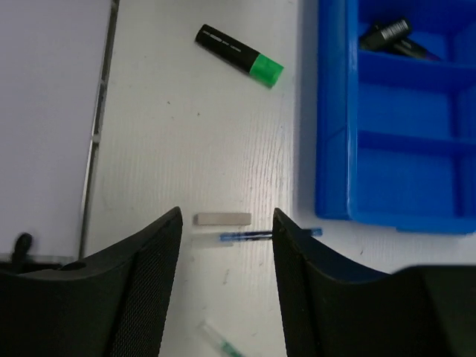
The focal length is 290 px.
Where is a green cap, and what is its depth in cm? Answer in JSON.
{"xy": [265, 70], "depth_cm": 32.8}
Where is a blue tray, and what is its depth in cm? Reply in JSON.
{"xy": [397, 126], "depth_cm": 34.9}
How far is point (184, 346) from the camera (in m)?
0.29
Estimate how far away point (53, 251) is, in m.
0.28
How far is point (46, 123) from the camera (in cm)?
29.9
